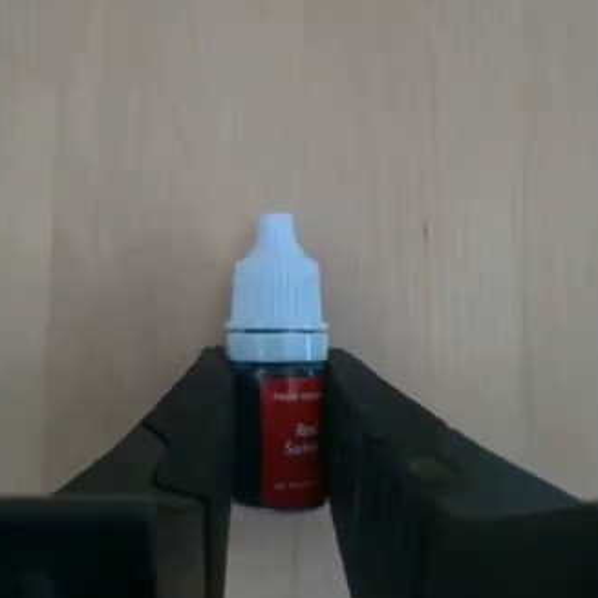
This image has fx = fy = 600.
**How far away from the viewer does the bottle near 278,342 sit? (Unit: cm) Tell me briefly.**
The distance from the camera to the bottle near 278,342 is 10cm.

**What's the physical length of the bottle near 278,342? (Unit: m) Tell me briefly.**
In real life, the bottle near 278,342 is about 0.05m long.

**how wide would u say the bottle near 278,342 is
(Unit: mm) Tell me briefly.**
The real-world width of the bottle near 278,342 is close to 15mm.

